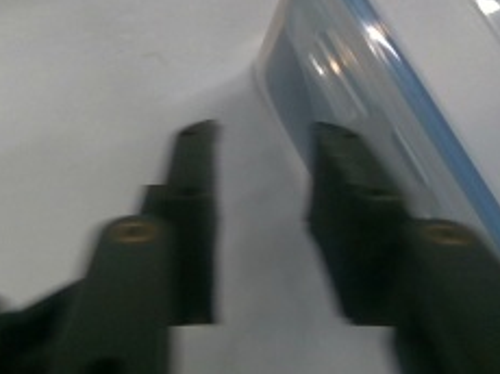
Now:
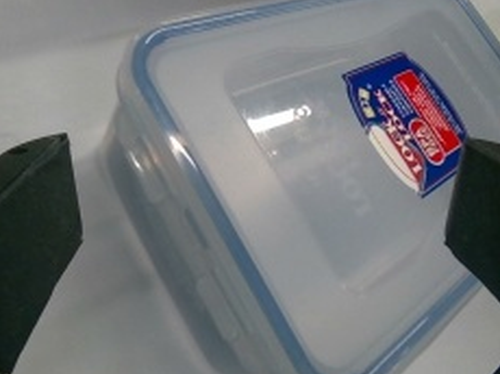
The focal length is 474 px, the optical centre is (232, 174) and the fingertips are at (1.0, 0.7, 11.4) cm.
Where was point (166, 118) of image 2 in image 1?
[360, 2]
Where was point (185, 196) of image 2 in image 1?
[391, 109]
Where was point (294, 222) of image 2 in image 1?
out of view
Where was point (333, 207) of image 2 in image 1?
out of view
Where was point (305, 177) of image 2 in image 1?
out of view
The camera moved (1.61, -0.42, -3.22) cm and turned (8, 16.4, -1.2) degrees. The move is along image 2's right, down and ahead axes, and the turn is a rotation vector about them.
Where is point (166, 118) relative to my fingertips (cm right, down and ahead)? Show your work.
Match in image 1: (360, 2)
Lens distortion: small
With the camera's turn undone = (360, 2) rotated by (-8, -16.4, 1.2) degrees = (222, 80)
Disparity in x = 222 - 166 = 56 px
Pixels from centre = 222 - 232 = -10 px
Depth = (focal length * move right - pixels from centre * move ahead) / disparity = (474 * 1.61 - (-10) * (-3.22)) / 56 = (763.14 - 32.2) / 56 = 730.94 / 56 = 13.1 cm
Right of the camera = (x - centre x) * depth / focal length = (166 - 232) * 13.1 / 474 = -1.8 cm
Down from the camera = (y - centre y) * depth / focal length = (118 - 174) * 13.1 / 474 = -1.5 cm
Offset = (right, down, depth) - fingertips = (-1.8, -1.5, 13.1) - (1.0, 0.7, 11.4) = (-2.8, -2.2, 1.7) cm
Between the fingers? no
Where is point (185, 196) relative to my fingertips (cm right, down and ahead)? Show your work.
Match in image 1: (391, 109)
Lens distortion: small
With the camera's turn undone = (391, 109) rotated by (-8, -16.4, 1.2) degrees = (249, 179)
Disparity in x = 249 - 185 = 64 px
Pixels from centre = 249 - 232 = 17 px
Depth = (focal length * move right - pixels from centre * move ahead) / disparity = (474 * 1.61 - 17 * (-3.22)) / 64 = (763.14 - (-54.74)) / 64 = 817.88 / 64 = 12.8 cm
Right of the camera = (x - centre x) * depth / focal length = (185 - 232) * 12.8 / 474 = -1.3 cm
Down from the camera = (y - centre y) * depth / focal length = (196 - 174) * 12.8 / 474 = 0.6 cm
Offset = (right, down, depth) - fingertips = (-1.3, 0.6, 12.8) - (1.0, 0.7, 11.4) = (-2.3, -0.1, 1.4) cm
Between the fingers? maybe
